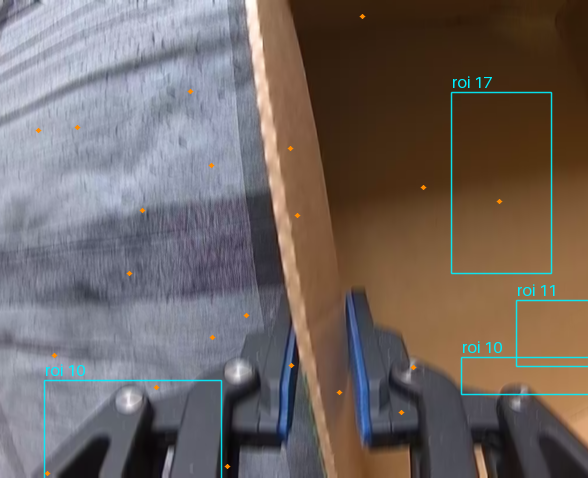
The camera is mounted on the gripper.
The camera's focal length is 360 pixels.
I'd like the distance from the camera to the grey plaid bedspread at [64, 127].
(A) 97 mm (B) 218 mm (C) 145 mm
B
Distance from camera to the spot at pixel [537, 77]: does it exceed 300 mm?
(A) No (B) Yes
A
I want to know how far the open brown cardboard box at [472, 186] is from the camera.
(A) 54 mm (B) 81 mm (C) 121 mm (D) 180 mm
D
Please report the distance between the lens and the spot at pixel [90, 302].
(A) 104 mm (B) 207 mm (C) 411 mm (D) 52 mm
B
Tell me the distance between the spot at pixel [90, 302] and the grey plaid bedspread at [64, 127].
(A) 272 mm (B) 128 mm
B
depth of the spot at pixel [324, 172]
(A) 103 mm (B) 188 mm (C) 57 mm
B
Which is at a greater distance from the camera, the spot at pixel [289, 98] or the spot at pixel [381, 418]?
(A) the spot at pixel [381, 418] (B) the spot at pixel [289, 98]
B
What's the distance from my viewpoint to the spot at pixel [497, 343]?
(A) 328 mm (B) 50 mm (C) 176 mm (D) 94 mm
C
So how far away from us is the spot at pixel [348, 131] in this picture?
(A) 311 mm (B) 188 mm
B
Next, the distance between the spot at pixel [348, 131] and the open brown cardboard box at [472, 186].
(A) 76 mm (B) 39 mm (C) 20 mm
A
